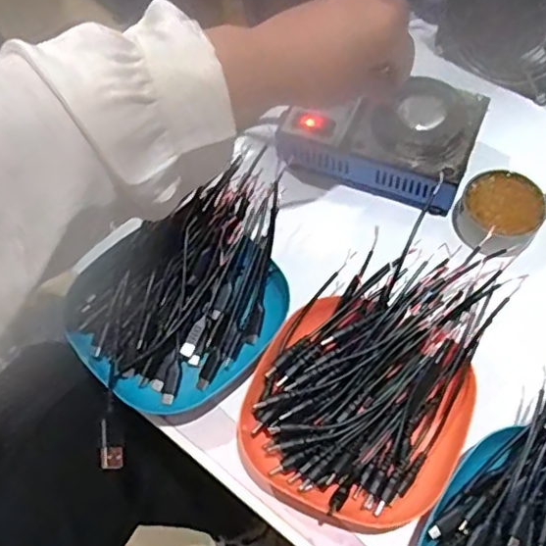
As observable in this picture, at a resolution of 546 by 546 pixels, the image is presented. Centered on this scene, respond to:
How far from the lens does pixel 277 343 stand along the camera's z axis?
1.312 ft

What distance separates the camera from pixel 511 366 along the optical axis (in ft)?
1.344

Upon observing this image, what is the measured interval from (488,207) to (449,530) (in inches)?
9.42

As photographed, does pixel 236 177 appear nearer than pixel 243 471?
No

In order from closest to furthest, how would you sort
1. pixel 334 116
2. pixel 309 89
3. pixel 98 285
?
1. pixel 309 89
2. pixel 98 285
3. pixel 334 116

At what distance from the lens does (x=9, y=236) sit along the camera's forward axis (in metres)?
0.325

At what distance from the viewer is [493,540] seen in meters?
0.326

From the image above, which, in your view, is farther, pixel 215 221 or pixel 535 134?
pixel 535 134

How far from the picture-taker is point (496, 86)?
52.7cm

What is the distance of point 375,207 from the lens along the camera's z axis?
49.0 cm

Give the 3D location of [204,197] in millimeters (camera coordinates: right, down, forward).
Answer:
(-50, -56, 449)

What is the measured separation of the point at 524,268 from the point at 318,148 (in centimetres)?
18.7

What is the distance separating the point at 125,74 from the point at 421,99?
23.6cm

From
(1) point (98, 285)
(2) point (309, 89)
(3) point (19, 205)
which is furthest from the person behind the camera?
(1) point (98, 285)

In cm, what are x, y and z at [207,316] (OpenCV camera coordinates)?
(-4.6, 3.1, 42.5)

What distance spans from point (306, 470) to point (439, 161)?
0.248 metres

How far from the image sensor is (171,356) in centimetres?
41.4

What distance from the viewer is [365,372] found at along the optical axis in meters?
0.386

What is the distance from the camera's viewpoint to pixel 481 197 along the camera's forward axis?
44.8cm

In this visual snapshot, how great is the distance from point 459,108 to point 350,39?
138mm

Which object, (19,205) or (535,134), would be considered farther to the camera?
(535,134)

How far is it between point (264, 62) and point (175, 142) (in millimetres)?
75

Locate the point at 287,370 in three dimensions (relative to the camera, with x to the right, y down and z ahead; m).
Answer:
(0.010, 0.065, 0.391)
